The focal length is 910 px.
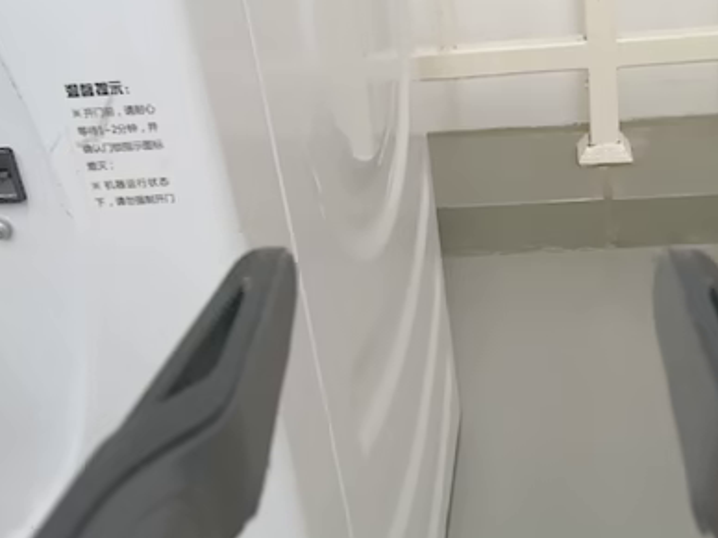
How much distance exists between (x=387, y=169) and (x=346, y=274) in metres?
0.111

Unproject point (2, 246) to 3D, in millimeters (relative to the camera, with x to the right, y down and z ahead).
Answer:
(-135, -10, 361)

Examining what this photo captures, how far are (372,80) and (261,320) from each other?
1.395ft

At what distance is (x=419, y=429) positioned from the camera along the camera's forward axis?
612 millimetres

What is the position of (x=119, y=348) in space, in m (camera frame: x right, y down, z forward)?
(-0.088, 0.028, 0.352)

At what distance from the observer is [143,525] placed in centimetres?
7.5

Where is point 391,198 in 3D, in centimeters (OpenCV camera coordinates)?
(2.0, -4.3, 54.7)

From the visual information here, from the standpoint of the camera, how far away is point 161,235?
1.059ft

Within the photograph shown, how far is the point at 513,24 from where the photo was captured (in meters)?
1.076

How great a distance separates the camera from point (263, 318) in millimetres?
97

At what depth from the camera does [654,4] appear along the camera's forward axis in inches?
41.90

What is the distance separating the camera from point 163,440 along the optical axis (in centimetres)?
8.0

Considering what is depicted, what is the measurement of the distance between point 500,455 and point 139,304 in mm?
532

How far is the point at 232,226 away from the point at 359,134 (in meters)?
0.173

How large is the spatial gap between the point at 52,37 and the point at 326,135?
0.149m

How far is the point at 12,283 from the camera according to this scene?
1.209 ft

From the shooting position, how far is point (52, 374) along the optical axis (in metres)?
0.387
